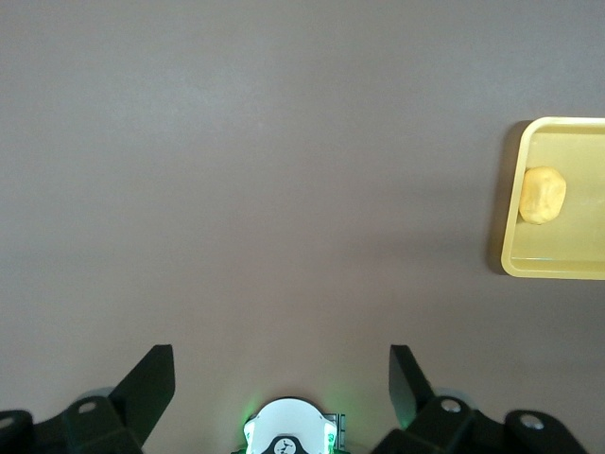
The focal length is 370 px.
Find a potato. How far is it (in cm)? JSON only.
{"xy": [544, 186], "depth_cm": 56.8}
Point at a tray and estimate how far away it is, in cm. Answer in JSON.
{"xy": [563, 248], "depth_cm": 63.1}
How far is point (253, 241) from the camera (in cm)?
65.3
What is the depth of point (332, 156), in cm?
61.1
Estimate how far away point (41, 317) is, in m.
0.712
